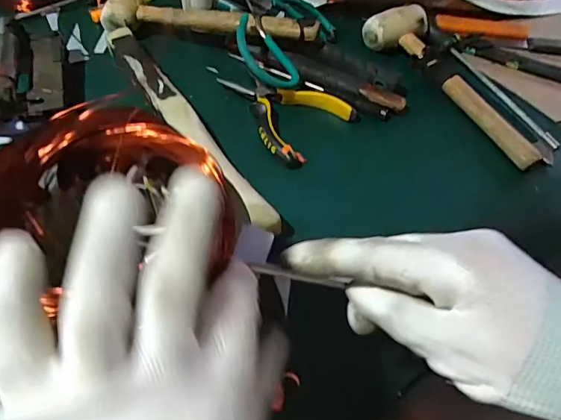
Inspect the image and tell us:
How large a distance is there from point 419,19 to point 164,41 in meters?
0.315

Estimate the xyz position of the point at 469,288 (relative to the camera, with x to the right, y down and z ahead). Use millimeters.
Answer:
(82, 34, 194)

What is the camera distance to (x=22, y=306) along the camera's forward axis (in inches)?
5.70

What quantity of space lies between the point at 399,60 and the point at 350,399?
0.430 metres

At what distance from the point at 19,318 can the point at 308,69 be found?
1.426ft

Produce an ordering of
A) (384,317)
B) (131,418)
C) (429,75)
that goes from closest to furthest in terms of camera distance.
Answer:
(131,418), (384,317), (429,75)

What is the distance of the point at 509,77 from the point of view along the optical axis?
1.844 feet

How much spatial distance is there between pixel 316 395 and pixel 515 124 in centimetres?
40.9

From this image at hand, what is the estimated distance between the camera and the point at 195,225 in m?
0.166

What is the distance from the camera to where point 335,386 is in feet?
1.910

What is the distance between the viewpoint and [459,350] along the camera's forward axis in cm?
19.5

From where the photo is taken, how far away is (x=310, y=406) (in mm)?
584

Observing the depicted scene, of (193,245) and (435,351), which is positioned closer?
(193,245)

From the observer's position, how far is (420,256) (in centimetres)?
20.4

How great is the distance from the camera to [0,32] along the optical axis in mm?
463

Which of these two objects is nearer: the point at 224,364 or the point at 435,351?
the point at 224,364

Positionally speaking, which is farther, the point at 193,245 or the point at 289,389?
the point at 289,389

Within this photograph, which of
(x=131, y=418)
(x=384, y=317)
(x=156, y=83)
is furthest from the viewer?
(x=156, y=83)

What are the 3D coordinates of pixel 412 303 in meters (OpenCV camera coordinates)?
(0.063, 0.044, 0.212)

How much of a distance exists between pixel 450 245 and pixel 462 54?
1.495 ft

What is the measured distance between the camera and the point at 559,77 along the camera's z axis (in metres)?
0.550

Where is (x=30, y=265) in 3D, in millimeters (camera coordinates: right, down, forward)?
(-85, 19, 150)

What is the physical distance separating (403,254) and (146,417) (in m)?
0.127
